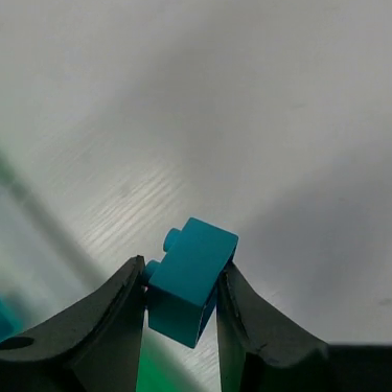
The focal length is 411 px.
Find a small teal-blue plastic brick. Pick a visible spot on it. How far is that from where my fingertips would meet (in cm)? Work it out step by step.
Where the fingertips would meet: at (180, 265), depth ≈ 14.9 cm
Small teal-blue plastic brick: at (201, 256), depth ≈ 13.3 cm
Ahead = object depth - fingertip depth = 13.3 - 14.9 = -1.6 cm
Right of the fingertips ≈ 0.7 cm
Down from the fingertips ≈ -0.5 cm
Straight-line distance = √(ahead² + right² + down²) = √((-1.6)² + 0.7² + (-0.5)²) = 1.8 cm
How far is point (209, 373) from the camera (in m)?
0.310
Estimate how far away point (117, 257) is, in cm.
31.1
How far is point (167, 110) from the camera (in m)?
0.308
